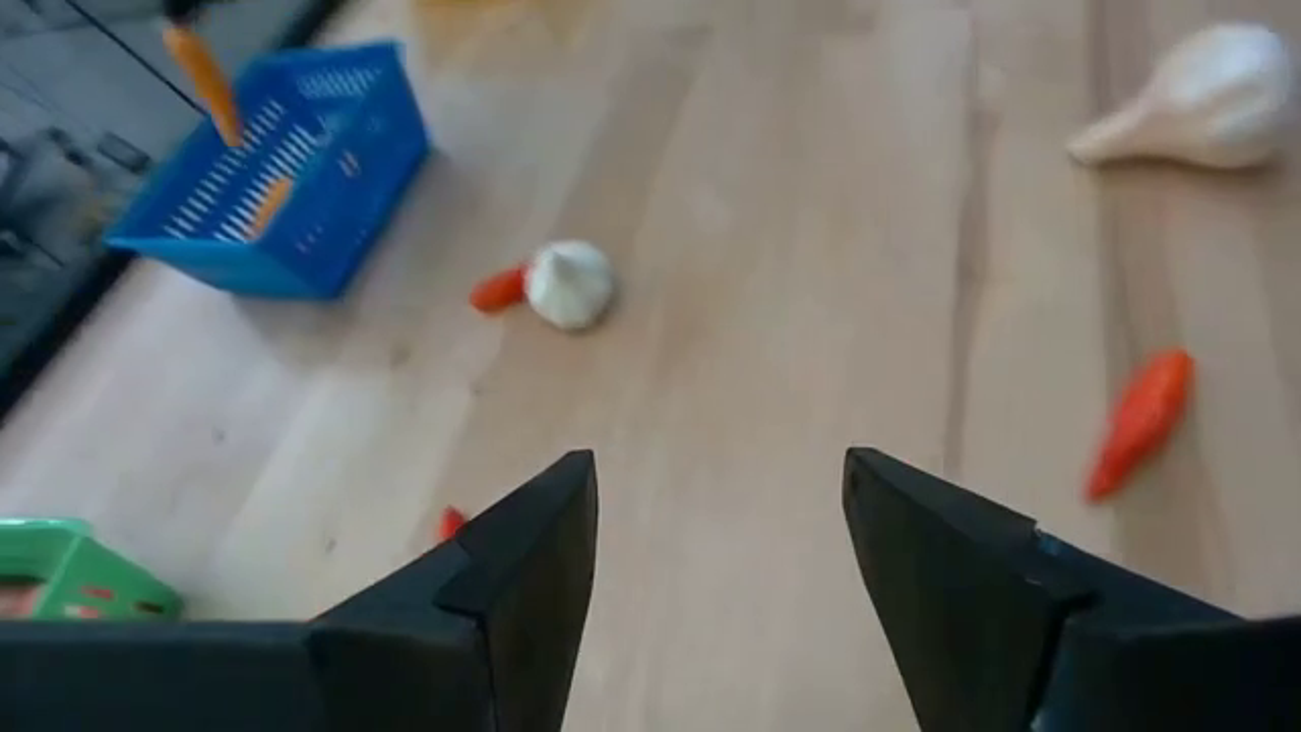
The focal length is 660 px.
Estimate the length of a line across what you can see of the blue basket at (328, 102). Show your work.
True span ≈ 16.3 cm
Edge pixels: (209, 282), (393, 44)
Apparent span = √((393 - 209)² + (282 - 44)²) = 301 px
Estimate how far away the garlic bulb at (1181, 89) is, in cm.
24.5
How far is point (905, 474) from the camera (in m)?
0.092
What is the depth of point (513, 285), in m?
0.303
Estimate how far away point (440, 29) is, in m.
0.479
